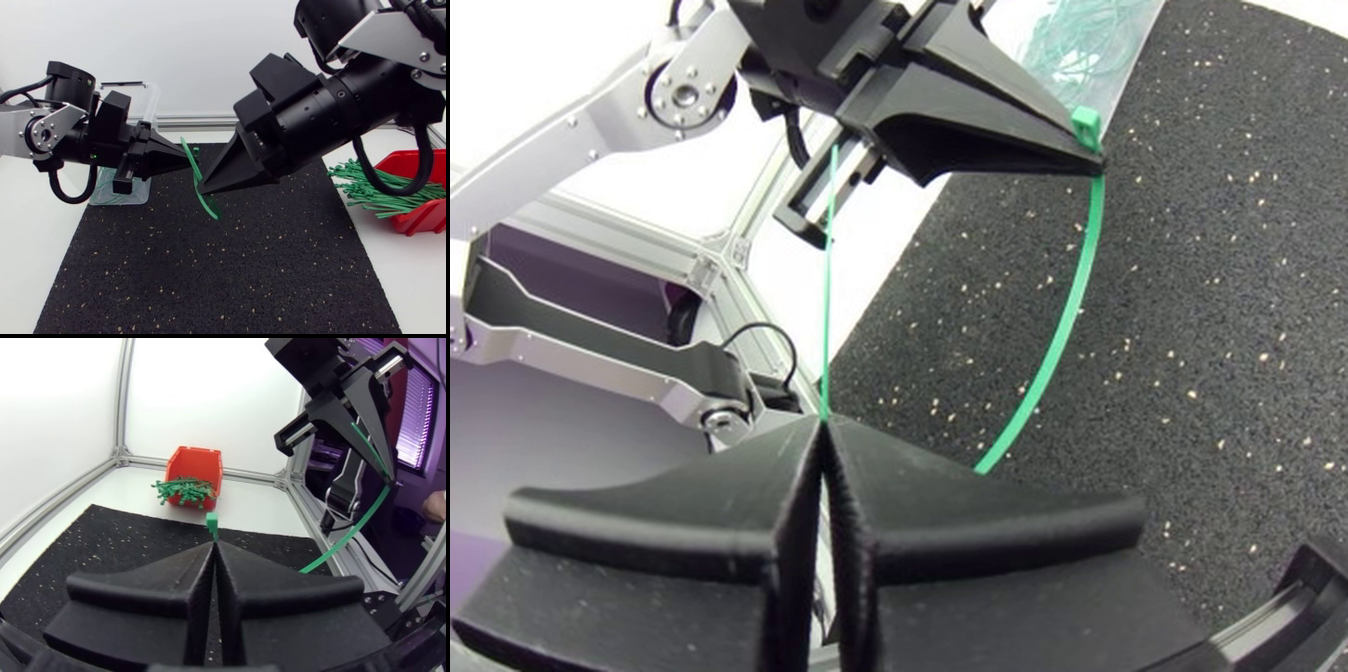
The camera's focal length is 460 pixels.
[request] Find which of the spot at pixel <549, 84> and the spot at pixel <646, 257> lies farther from the camera. Tell me briefly.
[reply] I'd go with the spot at pixel <646, 257>.
[request] Find which of the spot at pixel <535, 215> and the spot at pixel <1071, 50> lies farther from the camera. Tell me briefly.
[reply] I'd go with the spot at pixel <535, 215>.
[request] Find which of the spot at pixel <480, 520> and the spot at pixel <1030, 151> lies farther from the camera. Tell me briefly.
[reply] I'd go with the spot at pixel <480, 520>.
[request] How far apart, point to point, are the spot at pixel <535, 215> and the spot at pixel <1030, 151>? Tell me briefly.
[reply] About 70.5 cm.
[request] Find the distance between the spot at pixel <1021, 307> and the camera. Tell me briefly.
[reply] Estimated at 37.2 cm.
[request] Give me the direct distance from the spot at pixel <480, 520> to the spot at pixel <549, 84>. Tell me briefly.
[reply] Close to 112.8 cm.
